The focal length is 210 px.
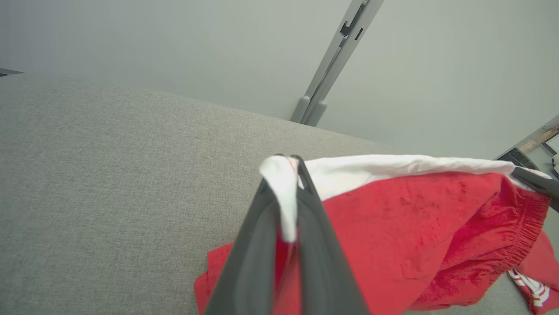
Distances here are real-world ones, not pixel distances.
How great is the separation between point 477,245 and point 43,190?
1.331 feet

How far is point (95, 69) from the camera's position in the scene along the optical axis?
2.059 ft

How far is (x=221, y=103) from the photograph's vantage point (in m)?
0.753

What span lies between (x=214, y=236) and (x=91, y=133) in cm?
19.6

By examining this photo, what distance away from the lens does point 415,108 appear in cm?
82.9

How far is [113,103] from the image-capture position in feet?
0.963

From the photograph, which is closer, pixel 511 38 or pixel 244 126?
pixel 244 126

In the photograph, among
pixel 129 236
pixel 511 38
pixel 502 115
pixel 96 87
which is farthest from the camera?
pixel 502 115

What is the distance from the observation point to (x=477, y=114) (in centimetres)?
85.9

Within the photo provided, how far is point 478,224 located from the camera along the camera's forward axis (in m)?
0.192

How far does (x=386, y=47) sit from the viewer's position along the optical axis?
0.651 m

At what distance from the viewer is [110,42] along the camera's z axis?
57.7 cm

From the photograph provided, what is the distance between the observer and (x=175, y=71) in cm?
65.8

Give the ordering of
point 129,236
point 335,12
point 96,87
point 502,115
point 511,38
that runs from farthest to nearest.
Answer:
point 502,115, point 511,38, point 335,12, point 96,87, point 129,236

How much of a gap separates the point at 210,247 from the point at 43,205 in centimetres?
16.0

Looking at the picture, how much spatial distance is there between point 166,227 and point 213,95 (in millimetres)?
597

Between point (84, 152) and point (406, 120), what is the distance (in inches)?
38.97

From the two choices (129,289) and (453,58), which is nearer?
(129,289)

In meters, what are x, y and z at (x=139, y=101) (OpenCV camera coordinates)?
(-0.209, -0.074, 0.314)

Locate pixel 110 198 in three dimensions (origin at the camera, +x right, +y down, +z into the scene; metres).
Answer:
(-0.170, 0.049, 0.208)

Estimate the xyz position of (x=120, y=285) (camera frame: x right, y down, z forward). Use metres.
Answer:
(-0.131, 0.112, 0.169)

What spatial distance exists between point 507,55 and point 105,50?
4.201 ft

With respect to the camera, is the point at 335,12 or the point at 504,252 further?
the point at 335,12
